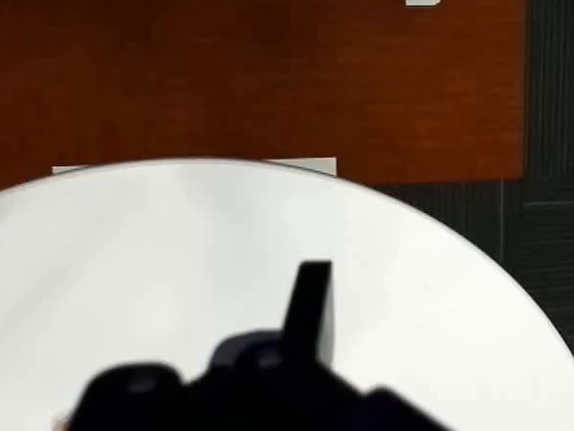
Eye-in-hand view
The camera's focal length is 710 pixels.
camera-to-pixel column 230, row 149 distance (metres): 1.2
closer to viewer pixel column 427, row 84 vs pixel column 462, row 323: pixel column 462, row 323
pixel column 507, row 30 distance from pixel column 267, row 29 (metres): 0.4
